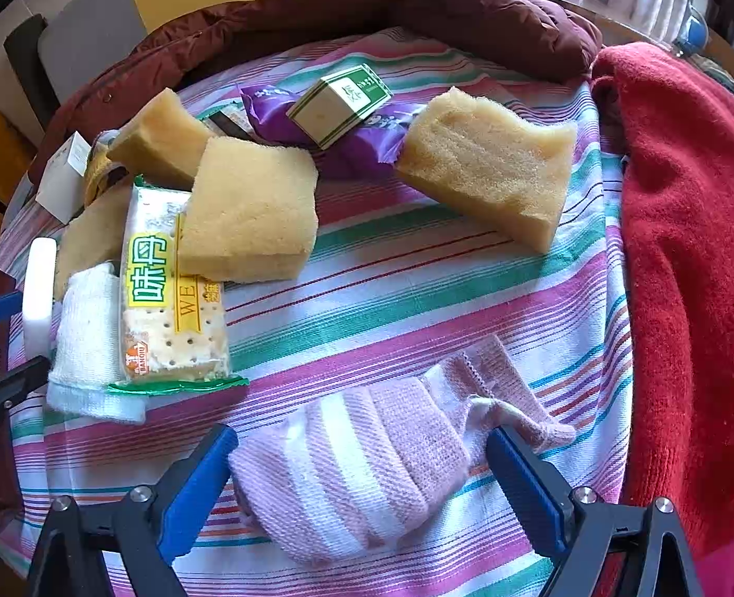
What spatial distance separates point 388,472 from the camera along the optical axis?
88mm

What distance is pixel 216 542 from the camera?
3.86 inches

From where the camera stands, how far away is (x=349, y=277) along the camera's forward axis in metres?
0.146

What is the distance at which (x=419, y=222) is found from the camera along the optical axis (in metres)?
0.155

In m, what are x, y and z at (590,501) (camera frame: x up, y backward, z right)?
(-0.051, -0.056, 0.060)

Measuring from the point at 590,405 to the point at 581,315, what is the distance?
0.132 feet

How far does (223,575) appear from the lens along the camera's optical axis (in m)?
0.091

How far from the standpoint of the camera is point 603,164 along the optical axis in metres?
0.164

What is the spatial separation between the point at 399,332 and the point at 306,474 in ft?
0.225

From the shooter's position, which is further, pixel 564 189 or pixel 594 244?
pixel 594 244

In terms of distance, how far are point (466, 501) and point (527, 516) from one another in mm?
34

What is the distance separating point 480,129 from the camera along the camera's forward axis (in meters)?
0.116

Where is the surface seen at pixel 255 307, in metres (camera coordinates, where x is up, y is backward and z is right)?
(-0.003, -0.144, -0.052)

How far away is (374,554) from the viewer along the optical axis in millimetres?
94

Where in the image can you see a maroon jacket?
(363,10)

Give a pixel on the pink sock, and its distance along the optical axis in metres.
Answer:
(363, 463), 0.089 metres

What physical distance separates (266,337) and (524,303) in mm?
116

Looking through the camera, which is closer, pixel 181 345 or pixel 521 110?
pixel 181 345

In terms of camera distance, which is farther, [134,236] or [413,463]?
[134,236]
